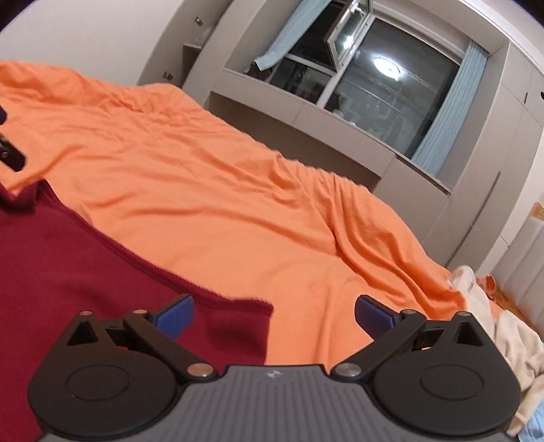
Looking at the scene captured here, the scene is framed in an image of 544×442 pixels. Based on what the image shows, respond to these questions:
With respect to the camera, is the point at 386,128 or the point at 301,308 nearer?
the point at 301,308

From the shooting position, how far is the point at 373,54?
1.939 meters

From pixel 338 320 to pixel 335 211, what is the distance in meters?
0.401

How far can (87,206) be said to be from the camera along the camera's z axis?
28.1 centimetres

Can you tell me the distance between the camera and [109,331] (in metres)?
0.075

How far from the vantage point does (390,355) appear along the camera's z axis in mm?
63

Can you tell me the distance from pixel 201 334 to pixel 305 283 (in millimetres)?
226

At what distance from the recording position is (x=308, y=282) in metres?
0.405

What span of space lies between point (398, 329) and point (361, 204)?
0.647 m

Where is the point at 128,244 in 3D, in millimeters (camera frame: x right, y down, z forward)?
(-180, 9, 273)

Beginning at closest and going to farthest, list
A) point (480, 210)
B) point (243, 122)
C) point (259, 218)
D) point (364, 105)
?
point (259, 218) → point (480, 210) → point (243, 122) → point (364, 105)

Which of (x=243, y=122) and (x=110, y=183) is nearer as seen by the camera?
(x=110, y=183)

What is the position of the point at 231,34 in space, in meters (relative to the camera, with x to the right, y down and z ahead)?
(-0.338, -1.570, 1.467)

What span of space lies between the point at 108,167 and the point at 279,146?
4.988ft

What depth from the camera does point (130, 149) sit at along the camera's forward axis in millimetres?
550

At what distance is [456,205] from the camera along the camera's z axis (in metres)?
1.377

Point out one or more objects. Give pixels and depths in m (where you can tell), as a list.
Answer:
- dark window (391, 85)
- orange bedspread (255, 204): 0.588 m

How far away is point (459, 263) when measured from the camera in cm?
144.6
